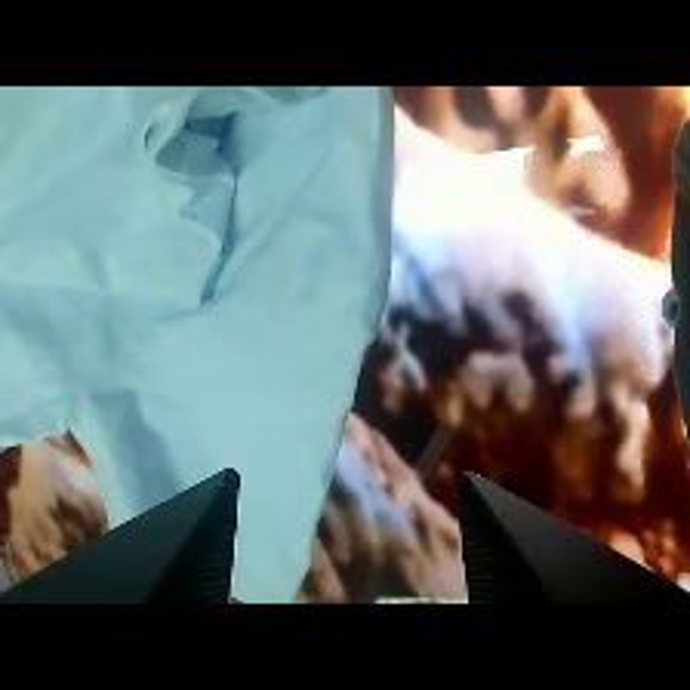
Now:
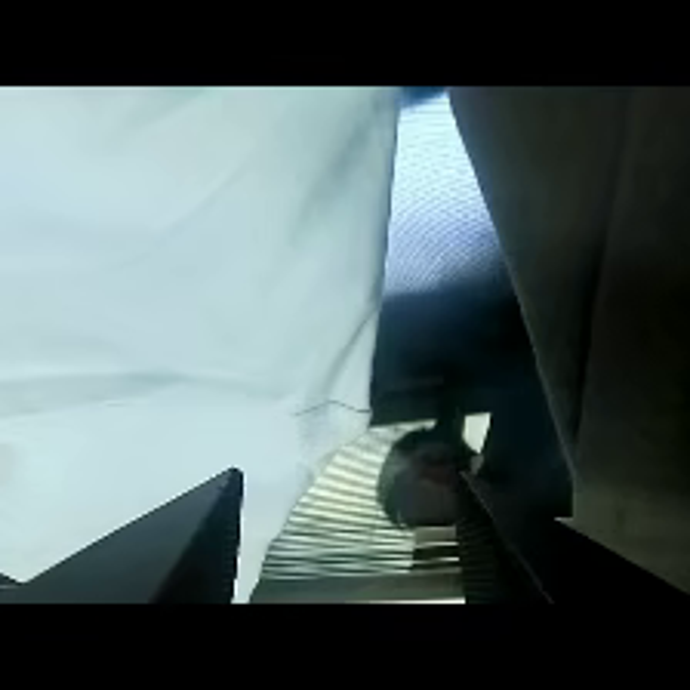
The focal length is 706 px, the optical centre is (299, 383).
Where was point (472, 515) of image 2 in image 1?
on the gripper
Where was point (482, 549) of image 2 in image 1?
on the gripper
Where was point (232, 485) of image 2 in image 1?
on the gripper
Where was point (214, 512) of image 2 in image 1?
on the gripper
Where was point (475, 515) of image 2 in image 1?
on the gripper
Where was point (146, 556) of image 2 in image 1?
on the gripper
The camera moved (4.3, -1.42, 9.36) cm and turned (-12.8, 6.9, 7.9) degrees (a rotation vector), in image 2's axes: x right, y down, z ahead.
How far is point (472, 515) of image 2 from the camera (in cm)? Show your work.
Same point in image 1: it moves with the camera, so can't triangulate
Depth by eye: about 14.7 cm
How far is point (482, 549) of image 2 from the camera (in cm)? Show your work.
Same point in image 1: it moves with the camera, so can't triangulate
Depth by eye: about 14.3 cm
